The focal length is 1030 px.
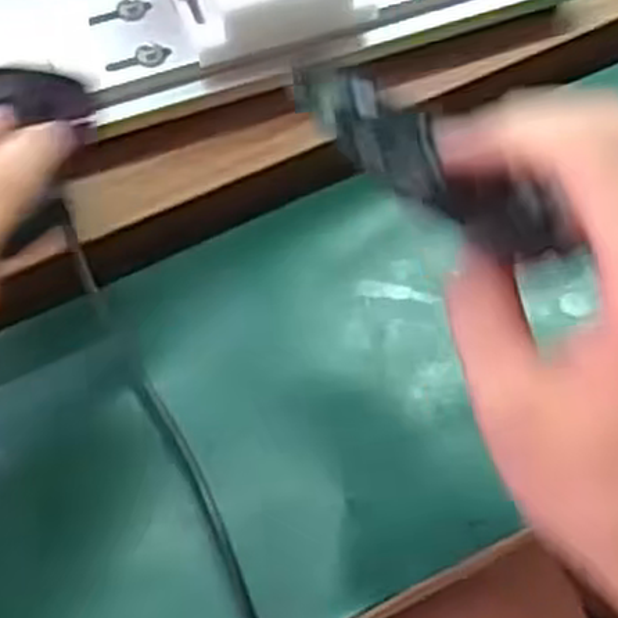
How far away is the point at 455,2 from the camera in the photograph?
1.535ft

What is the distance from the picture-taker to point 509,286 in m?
0.293

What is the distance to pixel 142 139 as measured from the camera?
443 mm

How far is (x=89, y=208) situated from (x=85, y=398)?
0.085 meters

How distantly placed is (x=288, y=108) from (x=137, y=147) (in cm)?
7.3

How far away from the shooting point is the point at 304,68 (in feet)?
1.512

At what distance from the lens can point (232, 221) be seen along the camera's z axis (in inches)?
18.89

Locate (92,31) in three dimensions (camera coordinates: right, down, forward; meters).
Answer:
(-0.097, -0.124, 0.447)

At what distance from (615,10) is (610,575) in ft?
1.017

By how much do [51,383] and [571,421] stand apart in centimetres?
24.8

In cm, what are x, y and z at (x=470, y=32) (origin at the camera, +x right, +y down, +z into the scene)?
(7.6, -13.1, 48.2)

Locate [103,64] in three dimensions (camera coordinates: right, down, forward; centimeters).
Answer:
(-8.9, -10.6, 43.5)

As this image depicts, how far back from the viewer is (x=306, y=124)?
474 millimetres

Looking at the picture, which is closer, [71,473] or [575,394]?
[575,394]

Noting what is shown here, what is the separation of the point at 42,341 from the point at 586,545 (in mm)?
249

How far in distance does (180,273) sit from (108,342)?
0.151 feet

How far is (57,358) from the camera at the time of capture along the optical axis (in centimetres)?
44.6

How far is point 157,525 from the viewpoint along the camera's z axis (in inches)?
18.79

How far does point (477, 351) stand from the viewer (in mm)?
291

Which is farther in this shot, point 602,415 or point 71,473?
point 71,473
